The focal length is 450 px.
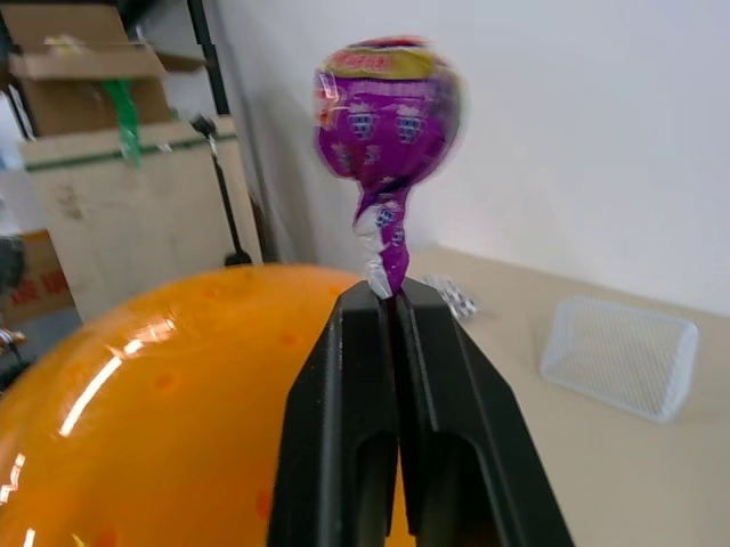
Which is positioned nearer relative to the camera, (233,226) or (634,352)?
(634,352)

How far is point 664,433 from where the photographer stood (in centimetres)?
34.3

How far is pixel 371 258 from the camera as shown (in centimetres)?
8.6

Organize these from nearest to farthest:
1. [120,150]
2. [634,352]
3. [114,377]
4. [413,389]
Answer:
[413,389], [114,377], [634,352], [120,150]

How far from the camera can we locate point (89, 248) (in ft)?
2.859

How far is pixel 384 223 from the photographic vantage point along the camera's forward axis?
0.085m

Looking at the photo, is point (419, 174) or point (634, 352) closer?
point (419, 174)

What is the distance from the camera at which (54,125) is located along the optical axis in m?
0.828

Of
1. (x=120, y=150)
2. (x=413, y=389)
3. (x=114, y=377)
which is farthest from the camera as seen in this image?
(x=120, y=150)

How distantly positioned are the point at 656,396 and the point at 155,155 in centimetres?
91.8

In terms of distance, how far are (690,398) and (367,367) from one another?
419 mm

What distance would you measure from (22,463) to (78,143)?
3.008 ft

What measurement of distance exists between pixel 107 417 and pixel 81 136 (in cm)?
92.1

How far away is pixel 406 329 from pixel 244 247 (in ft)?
3.329

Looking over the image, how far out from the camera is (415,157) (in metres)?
0.082

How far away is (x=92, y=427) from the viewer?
10.1cm

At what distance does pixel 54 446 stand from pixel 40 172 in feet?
2.977

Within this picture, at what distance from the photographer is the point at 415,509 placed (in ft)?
0.214

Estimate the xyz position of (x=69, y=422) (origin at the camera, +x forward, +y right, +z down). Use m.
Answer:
(0.102, -0.066, 0.034)

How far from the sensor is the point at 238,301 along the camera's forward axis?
0.408ft

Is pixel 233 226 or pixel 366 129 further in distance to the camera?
pixel 233 226

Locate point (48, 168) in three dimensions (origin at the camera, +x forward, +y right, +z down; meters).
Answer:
(0.819, -0.569, -0.193)

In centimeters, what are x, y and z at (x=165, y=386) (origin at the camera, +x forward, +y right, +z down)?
(10.5, -4.5, 2.7)
